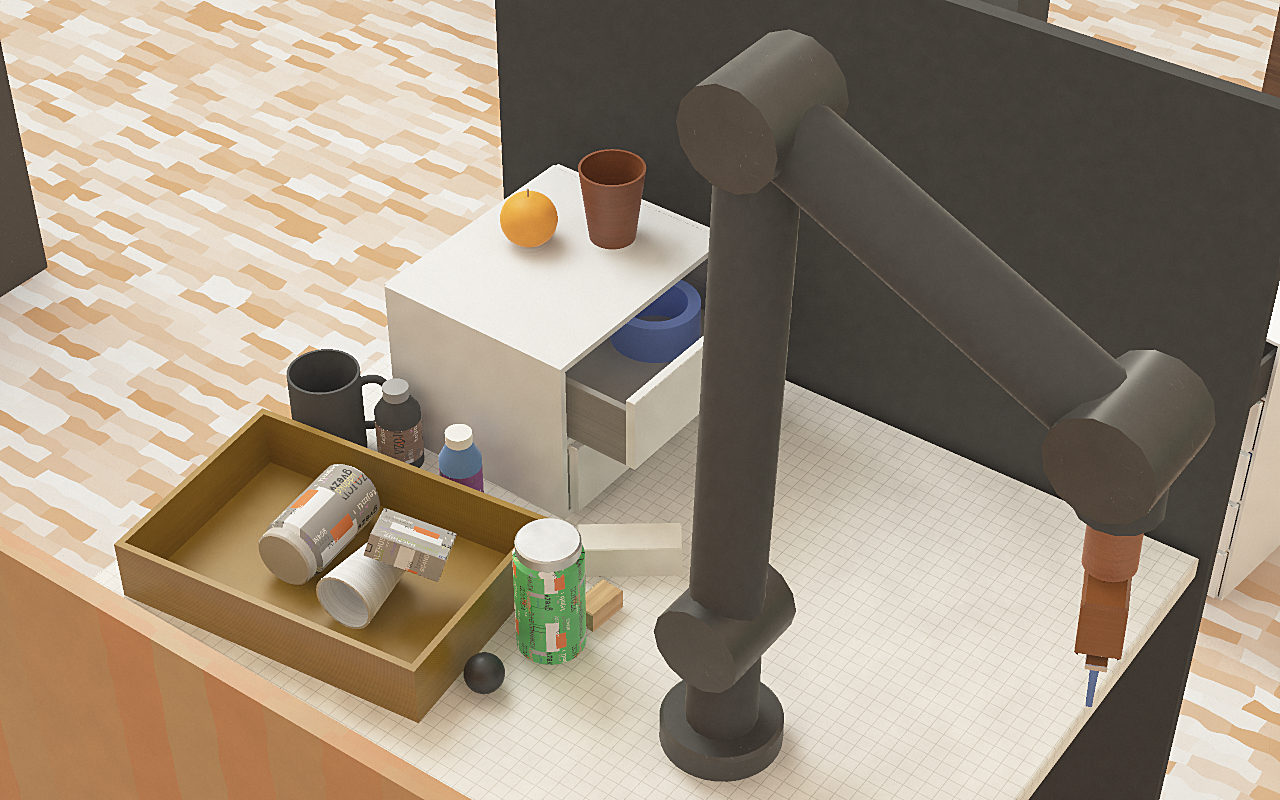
dist the cup @ (612, 196) to the mug @ (330, 394) (cm)?
Answer: ~39 cm.
What distance separates the bottle @ (399, 424) from the point at (891, 363) (cm)?
Answer: ~57 cm.
Less than 100 cm between the lens and the point at (577, 343)?
Answer: No.
depth from camera for the cup @ (612, 196)
Use cm.
Answer: ~242 cm.
